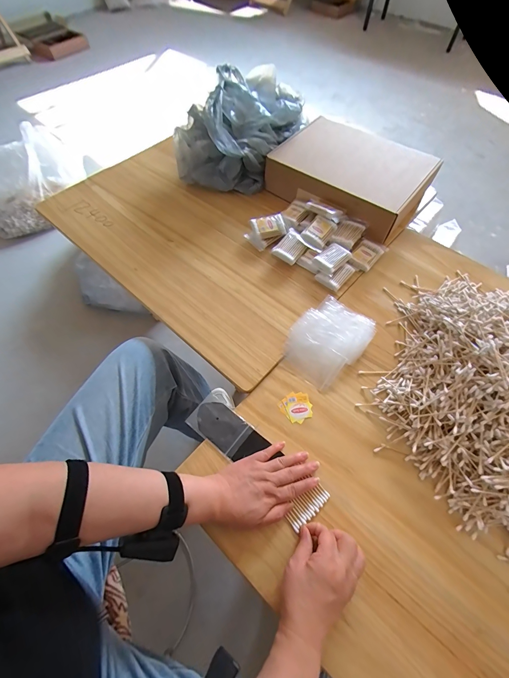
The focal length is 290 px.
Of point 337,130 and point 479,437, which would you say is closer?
point 479,437

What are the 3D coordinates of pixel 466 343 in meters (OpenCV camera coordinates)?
(0.342, 0.008, 0.468)

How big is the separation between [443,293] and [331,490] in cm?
45.5

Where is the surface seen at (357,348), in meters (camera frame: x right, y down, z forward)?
(0.191, 0.017, 0.535)

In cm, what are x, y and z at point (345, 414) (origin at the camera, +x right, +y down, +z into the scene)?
(15.8, 13.1, 50.2)

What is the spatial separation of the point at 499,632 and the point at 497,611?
0.022 meters

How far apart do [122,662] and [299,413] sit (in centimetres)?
39.3

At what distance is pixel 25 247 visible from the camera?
4.219ft

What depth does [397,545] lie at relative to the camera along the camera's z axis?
41.0cm

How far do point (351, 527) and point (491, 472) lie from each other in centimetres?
21.2

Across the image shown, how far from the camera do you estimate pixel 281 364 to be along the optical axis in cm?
54.7

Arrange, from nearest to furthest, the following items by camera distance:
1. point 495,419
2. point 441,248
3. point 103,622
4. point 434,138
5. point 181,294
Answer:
point 103,622 < point 495,419 < point 181,294 < point 441,248 < point 434,138

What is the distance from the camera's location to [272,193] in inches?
30.84

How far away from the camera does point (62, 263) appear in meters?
1.244

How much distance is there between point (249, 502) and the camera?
0.406 meters

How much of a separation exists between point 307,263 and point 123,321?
82.2cm

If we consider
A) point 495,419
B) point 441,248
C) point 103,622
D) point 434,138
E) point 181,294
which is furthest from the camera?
point 434,138

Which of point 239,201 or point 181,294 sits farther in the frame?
point 239,201

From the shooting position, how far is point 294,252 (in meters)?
0.641

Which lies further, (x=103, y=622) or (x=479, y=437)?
(x=479, y=437)

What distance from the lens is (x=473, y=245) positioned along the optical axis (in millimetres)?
1343

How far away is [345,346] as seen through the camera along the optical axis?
53.3cm

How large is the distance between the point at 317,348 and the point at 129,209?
586 mm
